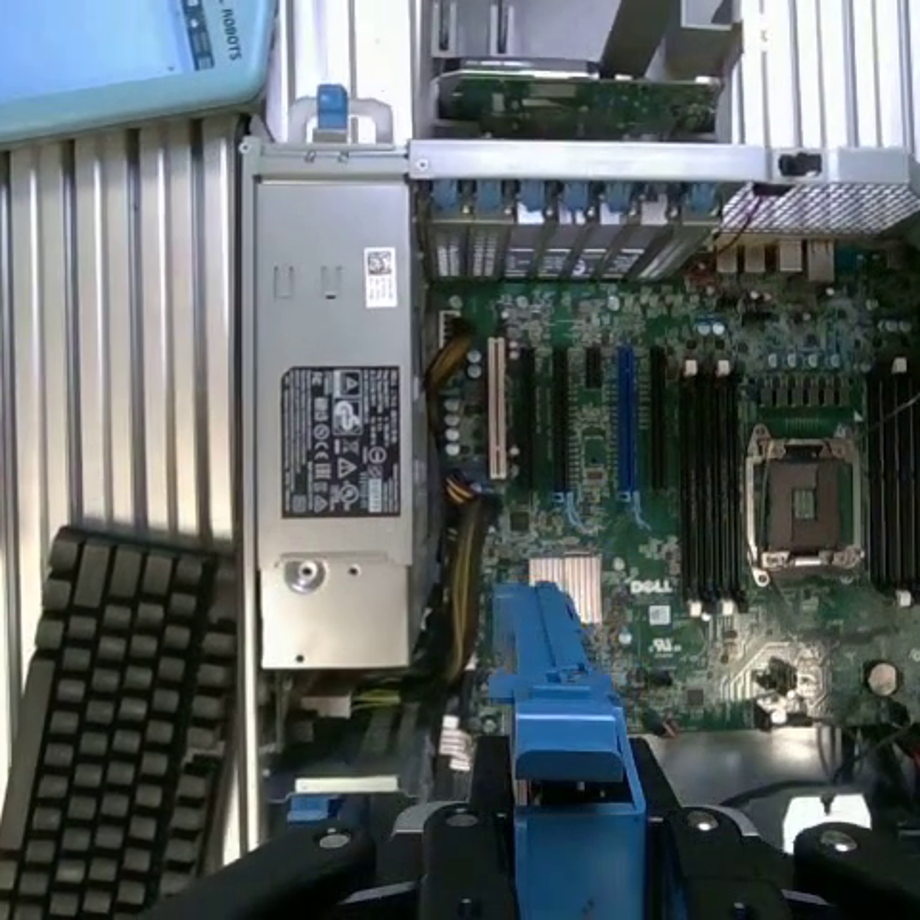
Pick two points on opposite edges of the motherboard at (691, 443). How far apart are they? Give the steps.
True span: about 28.9 cm
Edges: (685, 277), (704, 729)
Apparent span = sqrt((704 - 685)^2 + (729 - 277)^2) = 452 px
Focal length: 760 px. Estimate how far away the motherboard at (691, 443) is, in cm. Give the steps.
Distance from the camera = focal length * true span / apparent span = 760 * 28.9 / 452 = 48.6 cm
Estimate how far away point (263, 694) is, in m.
0.322
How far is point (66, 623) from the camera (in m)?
0.448
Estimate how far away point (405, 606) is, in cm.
32.4
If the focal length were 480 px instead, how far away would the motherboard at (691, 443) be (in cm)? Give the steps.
Distance from the camera = focal length * true span / apparent span = 480 * 28.9 / 452 = 30.7 cm
